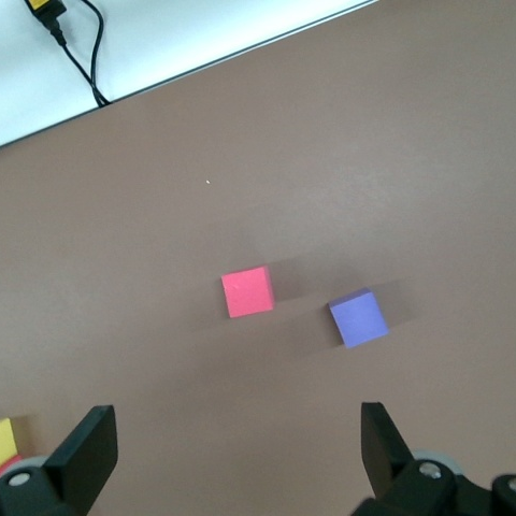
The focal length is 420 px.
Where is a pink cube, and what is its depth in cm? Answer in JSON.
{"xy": [248, 292], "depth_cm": 56.6}
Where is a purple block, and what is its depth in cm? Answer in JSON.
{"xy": [356, 312], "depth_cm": 55.3}
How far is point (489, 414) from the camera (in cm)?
59.8
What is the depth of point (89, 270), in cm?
64.7
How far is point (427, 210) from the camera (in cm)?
59.7
